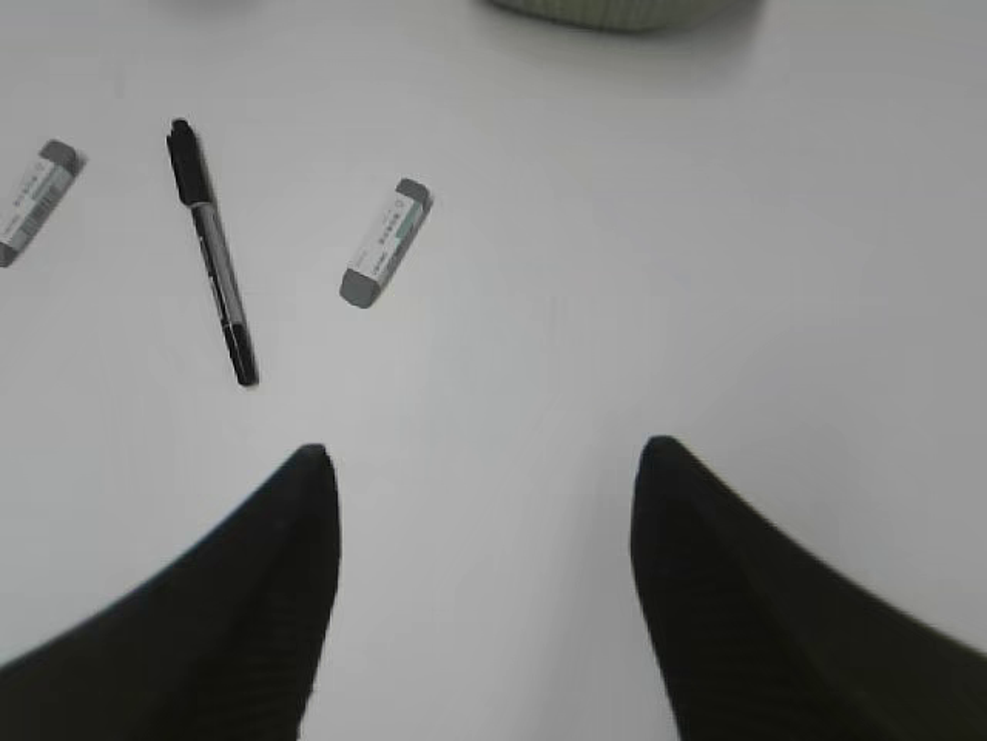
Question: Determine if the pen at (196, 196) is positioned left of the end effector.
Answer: yes

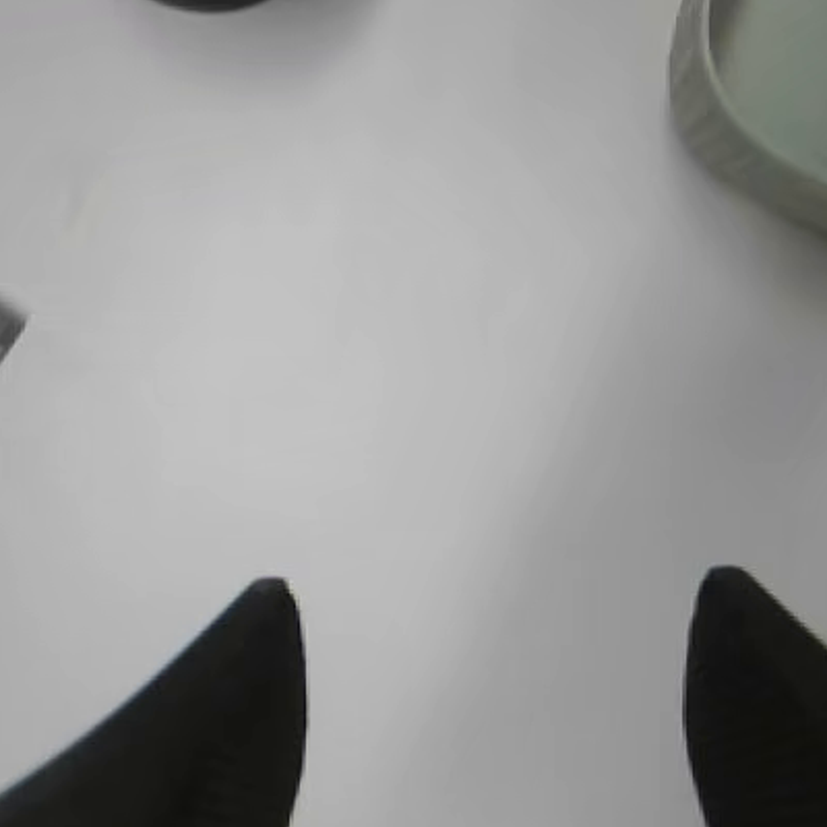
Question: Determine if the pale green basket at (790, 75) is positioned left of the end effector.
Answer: no

